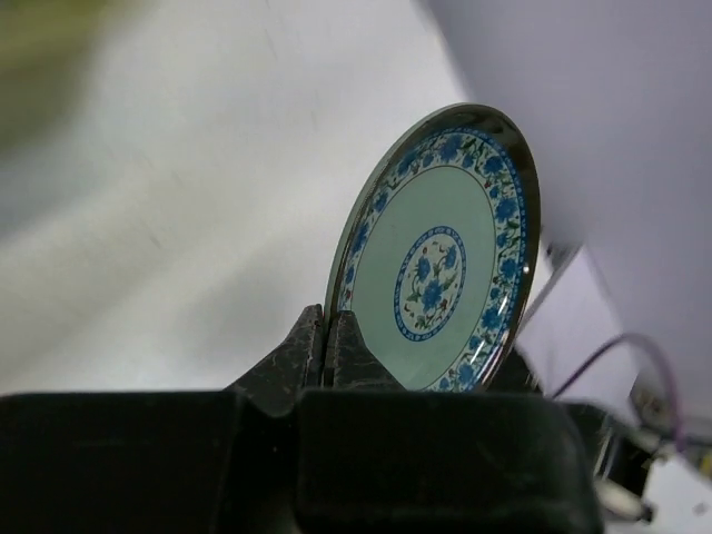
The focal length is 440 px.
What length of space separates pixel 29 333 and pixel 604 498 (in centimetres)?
38.3

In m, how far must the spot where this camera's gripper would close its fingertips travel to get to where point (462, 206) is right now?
0.081

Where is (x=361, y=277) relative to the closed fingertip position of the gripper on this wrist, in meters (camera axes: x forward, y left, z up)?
(0.012, -0.010, 0.014)

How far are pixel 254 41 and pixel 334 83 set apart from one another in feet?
0.239

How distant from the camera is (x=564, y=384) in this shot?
0.517 metres

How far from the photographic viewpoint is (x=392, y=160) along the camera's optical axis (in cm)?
14.7

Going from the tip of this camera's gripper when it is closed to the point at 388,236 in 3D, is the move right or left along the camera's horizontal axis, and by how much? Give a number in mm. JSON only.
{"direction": "right", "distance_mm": 21}

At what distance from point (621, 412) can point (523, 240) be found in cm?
51.3

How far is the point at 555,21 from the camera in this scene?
41.9 cm

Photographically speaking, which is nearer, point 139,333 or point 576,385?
point 139,333

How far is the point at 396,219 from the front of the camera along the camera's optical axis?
166 millimetres

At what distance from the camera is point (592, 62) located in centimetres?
42.2

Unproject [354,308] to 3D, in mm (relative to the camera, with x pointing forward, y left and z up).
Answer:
(163, -2, -14)

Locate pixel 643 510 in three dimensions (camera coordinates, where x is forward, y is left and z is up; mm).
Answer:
(297, -204, -164)

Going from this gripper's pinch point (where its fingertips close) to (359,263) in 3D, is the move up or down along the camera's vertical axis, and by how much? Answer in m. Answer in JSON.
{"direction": "up", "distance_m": 0.020}

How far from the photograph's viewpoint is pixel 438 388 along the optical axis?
0.689ft

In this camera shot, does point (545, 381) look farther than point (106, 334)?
Yes

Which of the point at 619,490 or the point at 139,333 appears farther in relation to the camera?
the point at 619,490

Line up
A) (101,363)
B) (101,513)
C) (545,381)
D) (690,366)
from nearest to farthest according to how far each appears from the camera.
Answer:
(101,513)
(101,363)
(545,381)
(690,366)

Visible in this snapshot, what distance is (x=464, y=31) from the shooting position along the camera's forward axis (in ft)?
1.570

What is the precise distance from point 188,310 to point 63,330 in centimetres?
7.1

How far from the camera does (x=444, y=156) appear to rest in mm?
170

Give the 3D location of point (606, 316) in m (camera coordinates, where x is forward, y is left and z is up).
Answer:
(0.579, -0.346, -0.060)

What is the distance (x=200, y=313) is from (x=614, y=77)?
1.429 ft

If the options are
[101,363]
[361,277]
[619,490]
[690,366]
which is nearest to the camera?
[361,277]

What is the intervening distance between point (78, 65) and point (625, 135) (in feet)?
1.596

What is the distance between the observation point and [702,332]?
53.6cm
